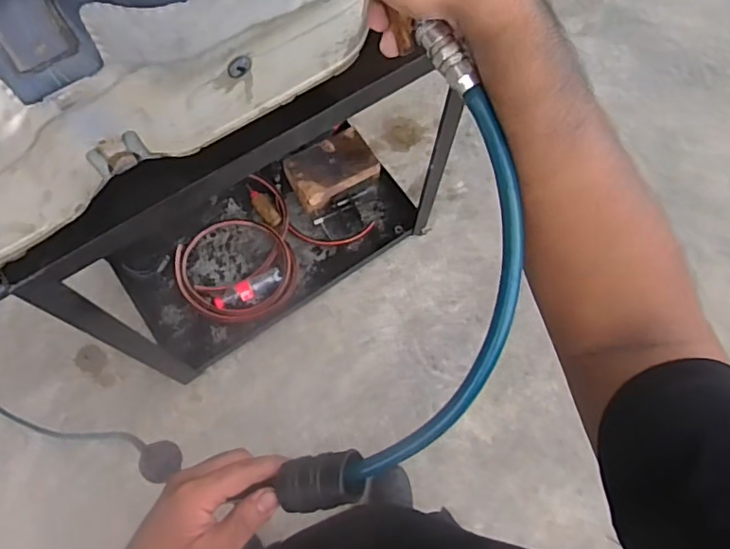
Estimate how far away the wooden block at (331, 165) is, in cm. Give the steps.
Opposite edges: (293, 190), (369, 147)
Real size: about 25.4 cm
Size in pixels = sqrt((369 - 293)^2 + (190 - 147)^2) = 87 px
Focal length: about 550 px
Depth = focal length * real size / size in pixels = 550 * 25.4 / 87 = 160.6 cm
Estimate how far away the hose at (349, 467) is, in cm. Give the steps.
Opposite edges: (469, 61), (285, 512)
Real size: about 32.2 cm
Size in pixels = sqrt((469 - 285)^2 + (512 - 61)^2) = 487 px
Depth = focal length * real size / size in pixels = 550 * 32.2 / 487 = 36.4 cm
